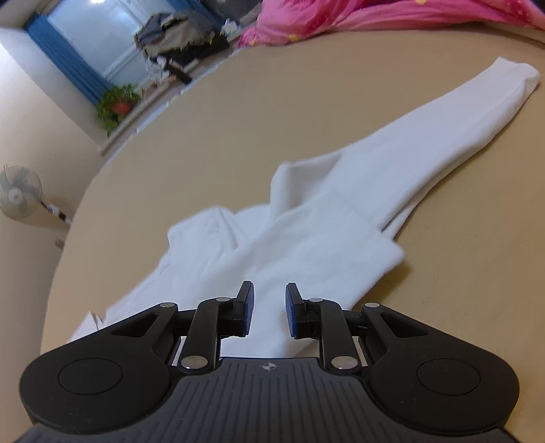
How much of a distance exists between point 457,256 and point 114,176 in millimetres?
1179

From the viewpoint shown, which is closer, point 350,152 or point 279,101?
point 350,152

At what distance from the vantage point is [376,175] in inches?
10.13

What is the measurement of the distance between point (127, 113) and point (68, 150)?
66.0 cm

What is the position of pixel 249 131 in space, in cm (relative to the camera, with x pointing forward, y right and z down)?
(48.9, -4.7, -20.3)

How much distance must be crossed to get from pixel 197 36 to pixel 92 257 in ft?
6.949

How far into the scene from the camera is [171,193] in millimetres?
506

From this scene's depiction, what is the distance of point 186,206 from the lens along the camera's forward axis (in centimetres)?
43.9

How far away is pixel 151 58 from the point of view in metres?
1.597

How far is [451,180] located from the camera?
0.714 feet

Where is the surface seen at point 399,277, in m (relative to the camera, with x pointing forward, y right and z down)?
(0.199, 0.108, 0.039)

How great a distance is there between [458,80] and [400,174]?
0.269m

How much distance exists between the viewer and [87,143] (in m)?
1.669

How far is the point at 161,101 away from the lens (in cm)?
172.0

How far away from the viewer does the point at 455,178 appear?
0.216 meters

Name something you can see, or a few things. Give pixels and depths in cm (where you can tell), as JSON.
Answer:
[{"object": "fan", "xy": [18, 196]}, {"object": "potted plant", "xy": [117, 104], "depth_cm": 186.6}]

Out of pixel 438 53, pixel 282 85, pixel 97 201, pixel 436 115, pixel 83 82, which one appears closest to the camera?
pixel 436 115

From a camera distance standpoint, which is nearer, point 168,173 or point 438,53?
point 438,53
